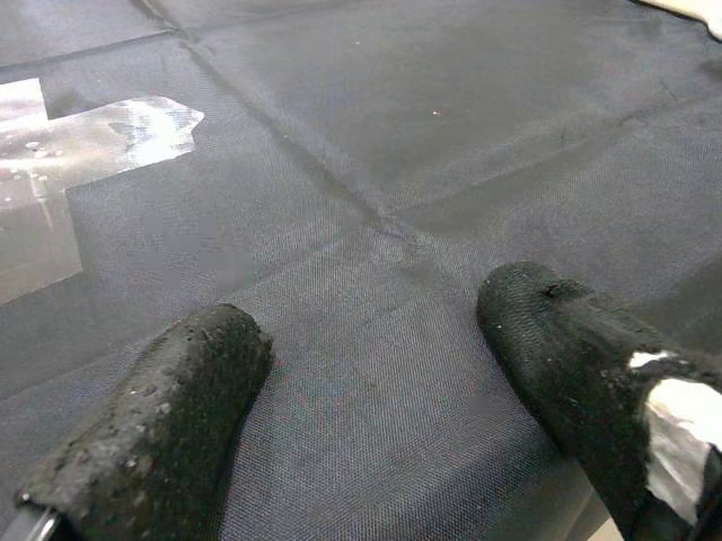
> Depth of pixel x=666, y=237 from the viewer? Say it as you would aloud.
One hundred thirty-one millimetres
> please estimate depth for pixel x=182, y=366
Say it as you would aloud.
Seventy millimetres
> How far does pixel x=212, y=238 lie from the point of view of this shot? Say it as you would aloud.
One hundred thirty-one millimetres
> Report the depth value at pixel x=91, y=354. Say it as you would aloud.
One hundred five millimetres
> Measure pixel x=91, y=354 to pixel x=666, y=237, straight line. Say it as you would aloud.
One hundred fifty-four millimetres
